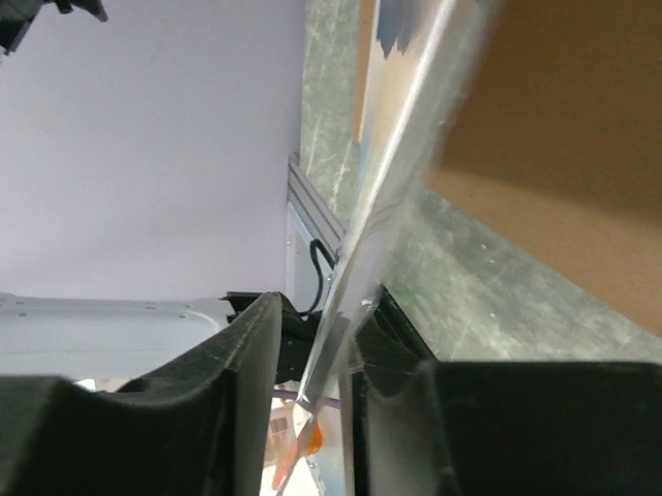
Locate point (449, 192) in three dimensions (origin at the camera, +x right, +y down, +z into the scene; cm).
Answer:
(8.1, -3.8, 30.8)

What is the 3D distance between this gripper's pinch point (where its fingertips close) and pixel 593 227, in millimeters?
145

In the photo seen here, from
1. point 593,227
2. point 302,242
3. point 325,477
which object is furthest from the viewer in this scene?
point 325,477

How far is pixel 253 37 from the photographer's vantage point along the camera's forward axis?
1.692 feet

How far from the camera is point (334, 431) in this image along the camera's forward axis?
63.1 centimetres

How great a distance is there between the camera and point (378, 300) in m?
0.438

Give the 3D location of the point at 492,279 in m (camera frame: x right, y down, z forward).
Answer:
(0.101, 0.020, 0.282)

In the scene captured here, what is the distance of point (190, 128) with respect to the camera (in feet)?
1.809

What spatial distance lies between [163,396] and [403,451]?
0.034m

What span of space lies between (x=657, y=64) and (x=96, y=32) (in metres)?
0.488

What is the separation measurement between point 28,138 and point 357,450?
55.8cm

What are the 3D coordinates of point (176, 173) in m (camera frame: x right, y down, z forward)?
(-0.201, -0.097, 0.579)

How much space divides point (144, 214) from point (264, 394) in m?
0.537

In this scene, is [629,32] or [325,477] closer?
[629,32]

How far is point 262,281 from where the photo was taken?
0.746 metres

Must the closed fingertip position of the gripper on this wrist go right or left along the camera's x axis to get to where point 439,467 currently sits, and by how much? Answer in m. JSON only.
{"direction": "right", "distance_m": 0.016}

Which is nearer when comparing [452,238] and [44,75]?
[452,238]

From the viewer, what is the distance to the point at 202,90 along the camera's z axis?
20.83 inches

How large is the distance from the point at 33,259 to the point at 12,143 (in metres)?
0.161

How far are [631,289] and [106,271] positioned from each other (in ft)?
2.023

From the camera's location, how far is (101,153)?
0.528 meters

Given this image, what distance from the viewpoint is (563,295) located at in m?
0.233

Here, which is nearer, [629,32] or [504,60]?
[629,32]

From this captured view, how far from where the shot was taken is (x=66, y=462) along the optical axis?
3.6cm

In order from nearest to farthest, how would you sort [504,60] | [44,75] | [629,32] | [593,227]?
[629,32], [593,227], [504,60], [44,75]

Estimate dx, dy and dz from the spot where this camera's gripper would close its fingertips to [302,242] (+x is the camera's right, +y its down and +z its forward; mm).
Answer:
(-33, -26, 491)

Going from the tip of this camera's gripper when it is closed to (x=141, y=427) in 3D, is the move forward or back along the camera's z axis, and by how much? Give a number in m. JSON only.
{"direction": "back", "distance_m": 0.104}
